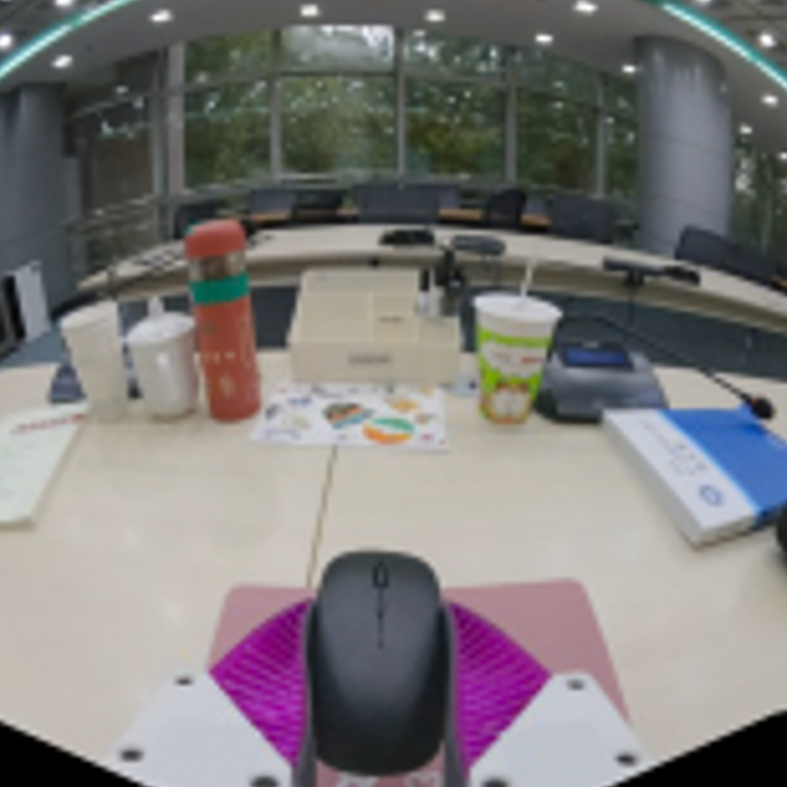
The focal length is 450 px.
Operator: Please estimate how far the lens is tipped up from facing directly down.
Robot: 63 degrees
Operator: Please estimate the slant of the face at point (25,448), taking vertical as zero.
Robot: 90 degrees
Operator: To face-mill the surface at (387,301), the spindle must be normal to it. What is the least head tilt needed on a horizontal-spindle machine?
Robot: 61 degrees
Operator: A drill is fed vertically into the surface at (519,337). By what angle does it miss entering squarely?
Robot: 89 degrees
